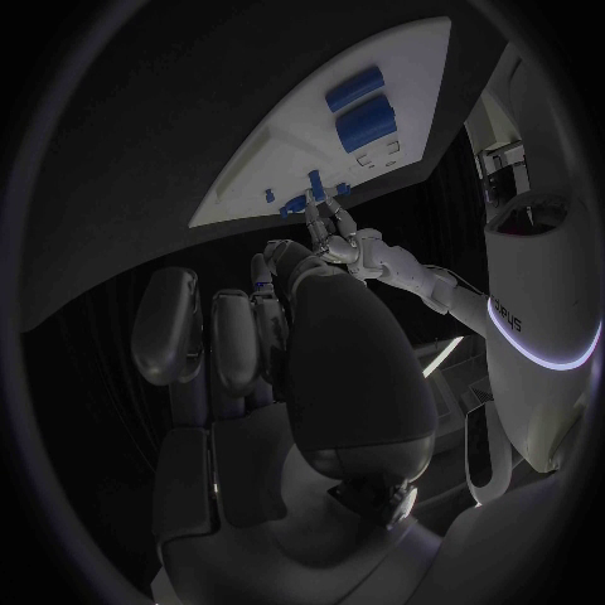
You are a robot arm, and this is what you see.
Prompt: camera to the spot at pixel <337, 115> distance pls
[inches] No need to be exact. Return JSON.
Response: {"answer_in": 5}

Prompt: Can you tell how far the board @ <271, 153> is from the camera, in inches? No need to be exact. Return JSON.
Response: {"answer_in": 6}

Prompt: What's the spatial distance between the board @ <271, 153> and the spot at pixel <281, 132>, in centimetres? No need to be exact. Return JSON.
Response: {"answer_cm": 2}

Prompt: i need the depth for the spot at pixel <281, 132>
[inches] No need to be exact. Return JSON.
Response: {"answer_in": 5}

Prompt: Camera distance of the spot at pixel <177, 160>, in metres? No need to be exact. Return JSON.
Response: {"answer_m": 0.11}

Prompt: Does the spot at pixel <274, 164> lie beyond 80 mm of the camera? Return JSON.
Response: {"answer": true}

